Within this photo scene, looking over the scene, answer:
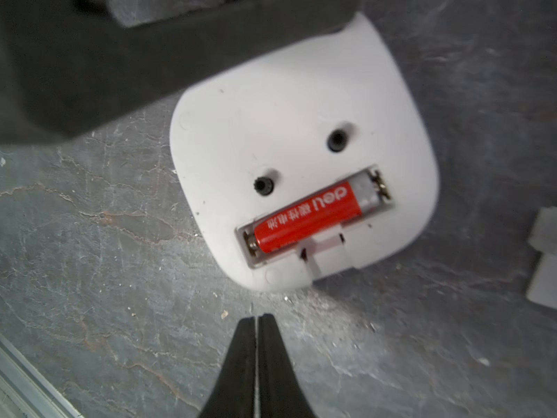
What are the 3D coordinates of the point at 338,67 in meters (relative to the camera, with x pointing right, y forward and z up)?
(0.021, 0.084, 0.047)

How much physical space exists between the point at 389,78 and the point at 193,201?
0.280 feet

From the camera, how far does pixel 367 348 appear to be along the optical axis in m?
0.13

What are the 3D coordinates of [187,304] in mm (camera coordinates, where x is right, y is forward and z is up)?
(-61, 152, -59)

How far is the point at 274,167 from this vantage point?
0.09 m

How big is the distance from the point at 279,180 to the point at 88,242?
165mm

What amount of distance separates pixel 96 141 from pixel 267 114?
13.8 centimetres

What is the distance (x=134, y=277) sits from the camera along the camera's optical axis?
0.522ft

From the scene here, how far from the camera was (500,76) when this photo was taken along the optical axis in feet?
0.35

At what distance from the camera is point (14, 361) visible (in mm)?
205

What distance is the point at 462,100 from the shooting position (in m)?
0.11

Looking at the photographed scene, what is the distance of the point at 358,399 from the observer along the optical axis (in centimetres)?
13.7

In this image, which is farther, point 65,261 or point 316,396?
point 65,261

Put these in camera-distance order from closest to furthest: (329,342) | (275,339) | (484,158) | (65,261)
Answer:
1. (275,339)
2. (484,158)
3. (329,342)
4. (65,261)

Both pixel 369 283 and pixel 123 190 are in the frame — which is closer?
pixel 369 283

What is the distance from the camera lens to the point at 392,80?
0.08m

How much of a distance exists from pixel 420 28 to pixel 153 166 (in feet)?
0.51

